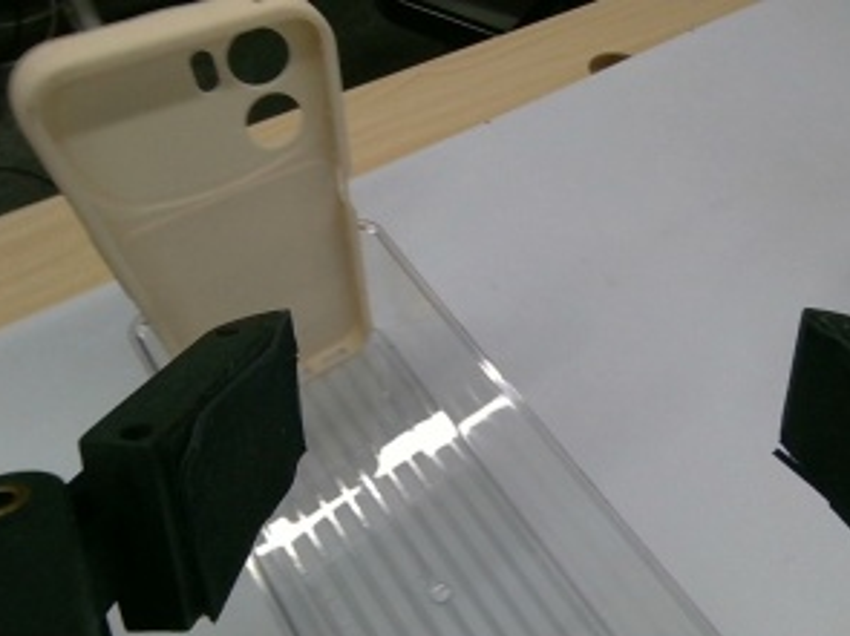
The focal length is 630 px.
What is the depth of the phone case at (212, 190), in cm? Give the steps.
Real span ≈ 8.4 cm
Endpoints: (71, 207), (346, 175)
Apparent span = sqrt((346 - 71)^2 + (207 - 175)^2) = 277 px
Depth = focal length * real span / apparent span = 630 * 8.4 / 277 = 19.1 cm
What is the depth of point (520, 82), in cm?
46.4
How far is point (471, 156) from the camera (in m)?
0.39
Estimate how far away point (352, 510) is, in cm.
26.1
